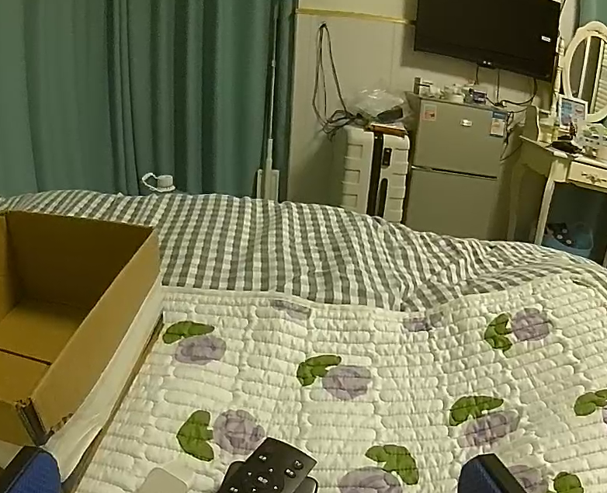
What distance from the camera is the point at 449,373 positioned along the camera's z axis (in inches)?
17.00

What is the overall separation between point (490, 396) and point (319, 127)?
2.088 metres

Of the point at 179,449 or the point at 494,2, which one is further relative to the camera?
the point at 494,2

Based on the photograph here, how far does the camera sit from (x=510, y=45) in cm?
207.1

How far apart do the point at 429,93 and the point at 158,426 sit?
6.519 feet

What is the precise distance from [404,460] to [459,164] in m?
1.823

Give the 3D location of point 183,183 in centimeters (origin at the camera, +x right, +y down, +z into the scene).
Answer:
(-63.4, -34.6, 249.7)

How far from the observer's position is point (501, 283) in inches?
21.04

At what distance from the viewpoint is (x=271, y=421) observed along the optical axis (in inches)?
15.31

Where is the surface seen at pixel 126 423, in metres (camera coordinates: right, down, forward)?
(-0.145, 0.144, 0.355)

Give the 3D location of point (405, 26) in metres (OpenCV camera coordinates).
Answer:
(0.508, -1.084, 2.128)

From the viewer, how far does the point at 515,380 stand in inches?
15.56

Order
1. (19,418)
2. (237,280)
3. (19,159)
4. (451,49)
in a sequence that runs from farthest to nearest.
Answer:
(451,49) → (19,159) → (237,280) → (19,418)

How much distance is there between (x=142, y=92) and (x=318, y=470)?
2.357 metres

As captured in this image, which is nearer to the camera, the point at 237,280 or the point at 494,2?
the point at 237,280

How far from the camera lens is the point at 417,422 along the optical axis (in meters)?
0.387

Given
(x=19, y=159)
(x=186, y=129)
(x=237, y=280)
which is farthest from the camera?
(x=186, y=129)

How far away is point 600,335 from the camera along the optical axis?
0.393m

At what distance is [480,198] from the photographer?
6.759ft

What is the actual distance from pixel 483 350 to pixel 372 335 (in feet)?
0.378

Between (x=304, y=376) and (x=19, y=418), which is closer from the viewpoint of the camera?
(x=19, y=418)

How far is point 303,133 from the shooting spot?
2368 millimetres

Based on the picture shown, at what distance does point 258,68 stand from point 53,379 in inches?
89.18
